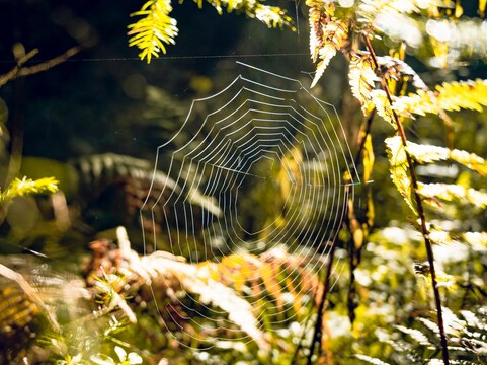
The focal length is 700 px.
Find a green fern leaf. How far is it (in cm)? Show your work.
Location: (400, 170)
Edges: (392, 137), (414, 214)
Size in the image = sqrt((414 - 392)^2 + (214 - 137)^2) = 80 px
Real size ≈ 7.5 cm
Depth = focal length * real size / size in the image = 700 * 7.5 / 80 = 65.6 cm
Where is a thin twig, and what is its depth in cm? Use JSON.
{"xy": [27, 70], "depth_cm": 73.1}
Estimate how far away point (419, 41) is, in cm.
60.4
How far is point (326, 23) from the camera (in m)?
0.668
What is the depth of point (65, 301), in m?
0.966
